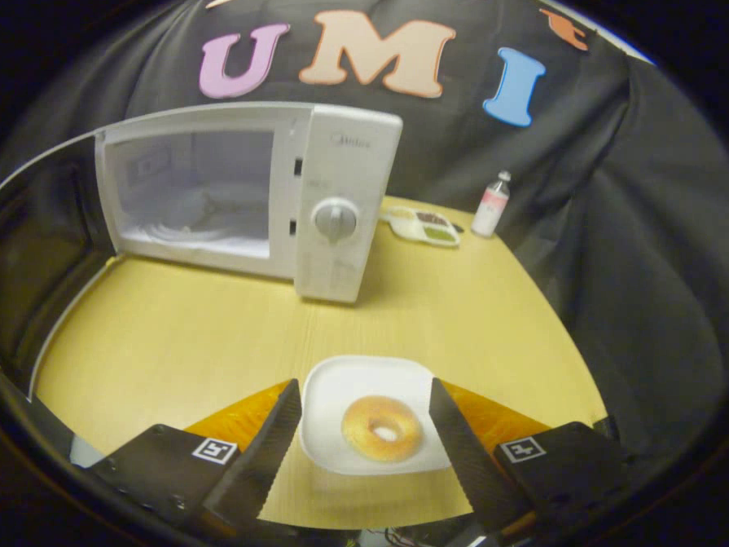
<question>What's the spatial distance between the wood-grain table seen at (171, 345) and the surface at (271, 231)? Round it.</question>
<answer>20cm</answer>
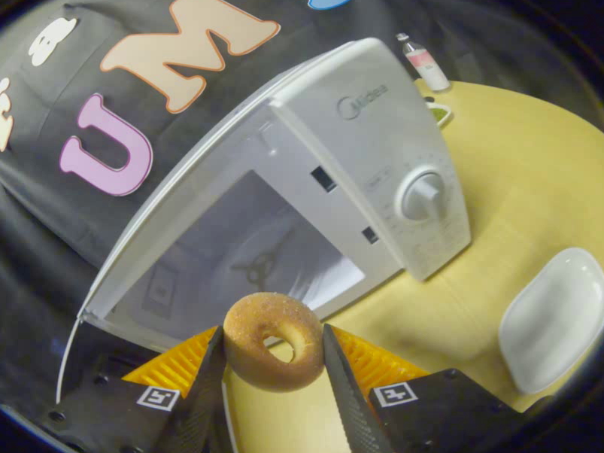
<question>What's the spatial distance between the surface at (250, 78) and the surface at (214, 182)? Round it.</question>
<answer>49cm</answer>
